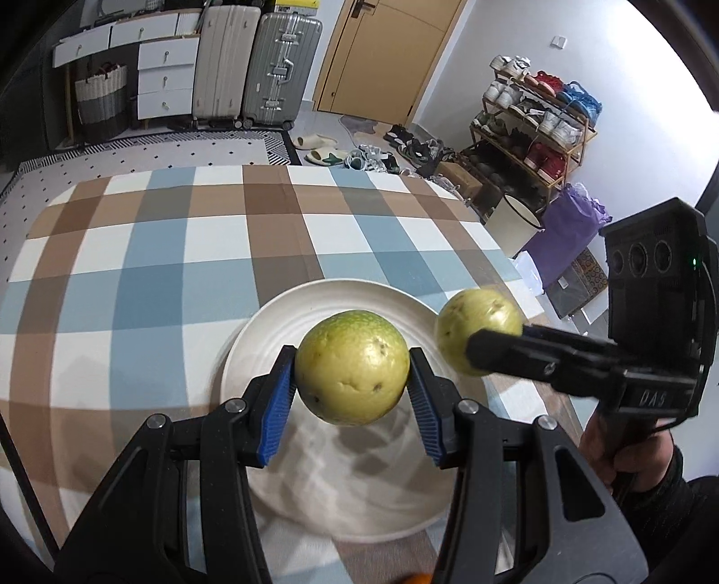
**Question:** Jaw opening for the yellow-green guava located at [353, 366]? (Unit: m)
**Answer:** 0.046 m

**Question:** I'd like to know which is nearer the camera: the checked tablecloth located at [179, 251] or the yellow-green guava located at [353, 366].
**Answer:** the yellow-green guava

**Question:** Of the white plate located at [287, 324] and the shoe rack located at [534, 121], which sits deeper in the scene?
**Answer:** the shoe rack

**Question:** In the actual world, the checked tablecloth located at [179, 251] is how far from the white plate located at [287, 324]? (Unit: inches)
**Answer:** 5.2 in

